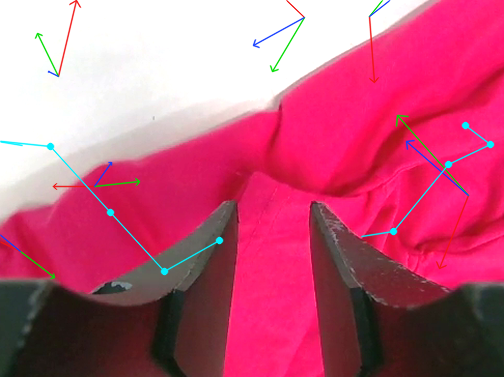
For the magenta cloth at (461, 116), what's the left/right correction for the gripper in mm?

103 mm right

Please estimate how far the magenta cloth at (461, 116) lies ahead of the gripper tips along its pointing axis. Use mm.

around 81 mm

